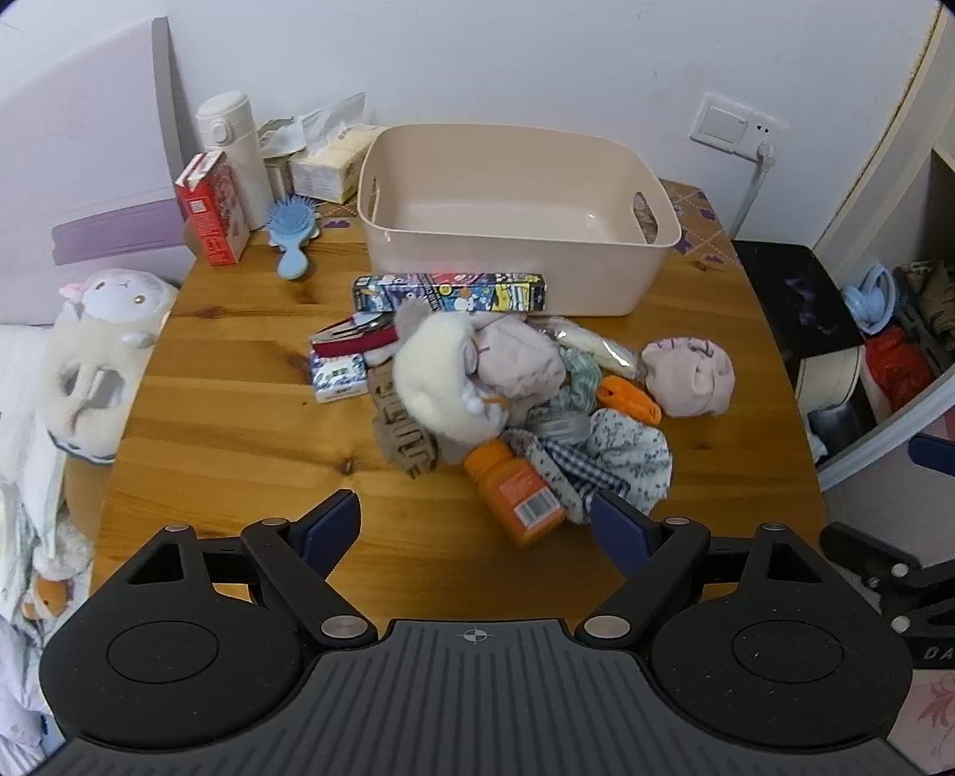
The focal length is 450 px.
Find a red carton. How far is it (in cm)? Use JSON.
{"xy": [207, 192], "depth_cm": 37.4}
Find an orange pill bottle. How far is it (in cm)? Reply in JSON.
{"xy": [512, 489], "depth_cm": 32.2}
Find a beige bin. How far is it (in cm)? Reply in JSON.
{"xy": [449, 197], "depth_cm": 52.9}
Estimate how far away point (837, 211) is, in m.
0.648
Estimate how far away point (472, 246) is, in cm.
35.6
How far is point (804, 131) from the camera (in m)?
0.515
